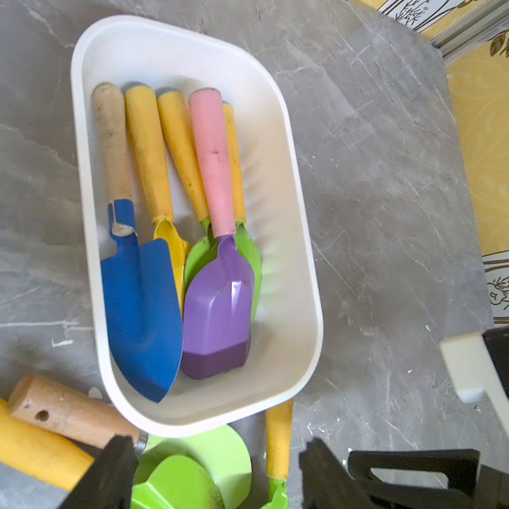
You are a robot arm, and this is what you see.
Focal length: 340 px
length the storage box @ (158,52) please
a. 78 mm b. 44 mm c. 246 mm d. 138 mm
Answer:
c
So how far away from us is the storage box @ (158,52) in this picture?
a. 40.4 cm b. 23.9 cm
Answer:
b
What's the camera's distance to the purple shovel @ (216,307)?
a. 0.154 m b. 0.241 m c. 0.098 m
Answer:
b
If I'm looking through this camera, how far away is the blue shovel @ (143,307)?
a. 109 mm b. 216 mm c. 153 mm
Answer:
b
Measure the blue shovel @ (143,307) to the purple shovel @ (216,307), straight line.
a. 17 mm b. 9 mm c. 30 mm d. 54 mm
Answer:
d
